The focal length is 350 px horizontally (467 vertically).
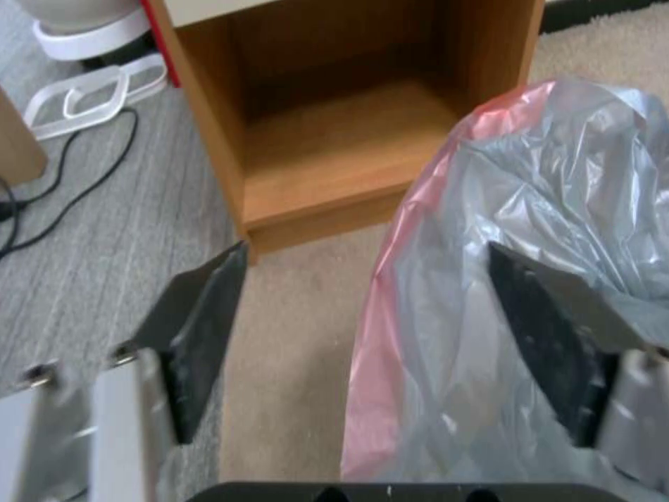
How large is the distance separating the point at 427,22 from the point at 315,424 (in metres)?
0.575

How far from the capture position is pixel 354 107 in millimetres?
587

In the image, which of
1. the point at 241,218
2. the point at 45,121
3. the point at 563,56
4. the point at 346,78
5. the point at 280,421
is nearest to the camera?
the point at 280,421

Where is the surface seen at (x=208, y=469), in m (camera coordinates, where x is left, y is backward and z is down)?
(0.145, -0.394, 0.188)

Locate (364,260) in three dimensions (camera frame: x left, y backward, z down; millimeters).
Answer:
(-44, -508, 11)

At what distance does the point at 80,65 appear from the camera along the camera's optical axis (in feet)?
3.092

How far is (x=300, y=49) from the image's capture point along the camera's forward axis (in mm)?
649

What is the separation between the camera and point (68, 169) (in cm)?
73.3

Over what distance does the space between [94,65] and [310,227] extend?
793 millimetres

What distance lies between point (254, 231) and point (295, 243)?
0.064m

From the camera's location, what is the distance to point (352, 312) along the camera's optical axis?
469mm

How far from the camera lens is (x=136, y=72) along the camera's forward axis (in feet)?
2.959

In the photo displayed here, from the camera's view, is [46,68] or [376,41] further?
[46,68]

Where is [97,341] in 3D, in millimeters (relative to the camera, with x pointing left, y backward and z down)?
(346, -500, 100)

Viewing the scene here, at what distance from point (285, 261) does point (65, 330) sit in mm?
342

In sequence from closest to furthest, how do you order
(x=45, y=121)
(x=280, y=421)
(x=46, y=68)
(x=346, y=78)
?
(x=280, y=421), (x=346, y=78), (x=45, y=121), (x=46, y=68)

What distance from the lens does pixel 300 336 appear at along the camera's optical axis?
46.1 cm

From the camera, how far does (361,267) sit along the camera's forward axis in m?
0.504

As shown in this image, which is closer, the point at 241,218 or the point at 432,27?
the point at 241,218

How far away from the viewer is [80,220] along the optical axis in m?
0.645

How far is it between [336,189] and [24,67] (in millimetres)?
1151

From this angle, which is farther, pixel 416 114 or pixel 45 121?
pixel 45 121

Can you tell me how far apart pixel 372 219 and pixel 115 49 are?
2.657 ft
